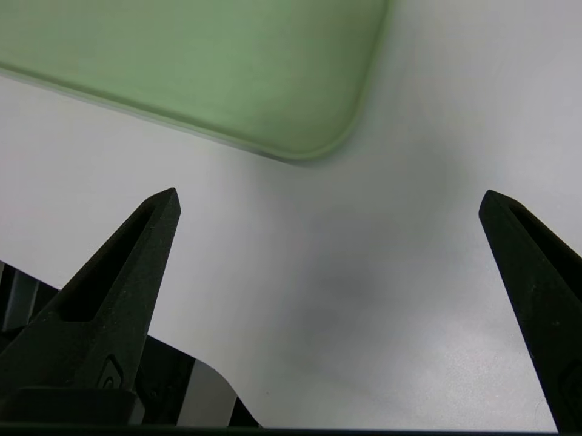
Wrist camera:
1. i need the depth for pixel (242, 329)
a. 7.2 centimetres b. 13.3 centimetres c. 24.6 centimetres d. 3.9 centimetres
c. 24.6 centimetres
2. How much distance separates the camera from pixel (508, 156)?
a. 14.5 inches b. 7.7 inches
b. 7.7 inches
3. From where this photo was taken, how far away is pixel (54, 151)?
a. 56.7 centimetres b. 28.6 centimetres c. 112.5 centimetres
b. 28.6 centimetres
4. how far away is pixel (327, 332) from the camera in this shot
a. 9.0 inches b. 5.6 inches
a. 9.0 inches
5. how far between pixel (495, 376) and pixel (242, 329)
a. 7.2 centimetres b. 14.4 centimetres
b. 14.4 centimetres
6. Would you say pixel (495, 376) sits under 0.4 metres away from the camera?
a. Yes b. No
a. Yes
